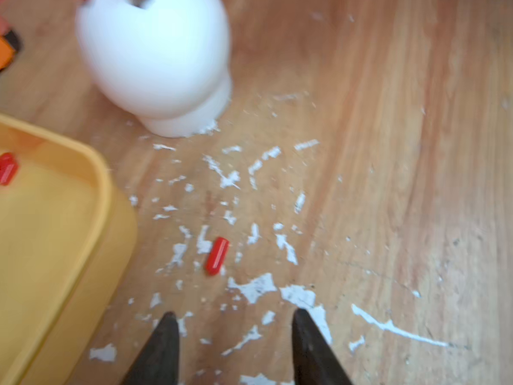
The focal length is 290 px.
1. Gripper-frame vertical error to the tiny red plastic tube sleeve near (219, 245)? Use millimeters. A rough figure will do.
Down by 58 millimetres
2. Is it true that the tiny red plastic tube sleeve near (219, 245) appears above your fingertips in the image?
Yes
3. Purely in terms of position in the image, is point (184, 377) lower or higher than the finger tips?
Lower
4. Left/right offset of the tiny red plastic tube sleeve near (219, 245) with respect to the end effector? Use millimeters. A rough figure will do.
Left by 9 millimetres
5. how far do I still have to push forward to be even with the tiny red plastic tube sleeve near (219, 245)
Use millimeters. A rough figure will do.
99 millimetres
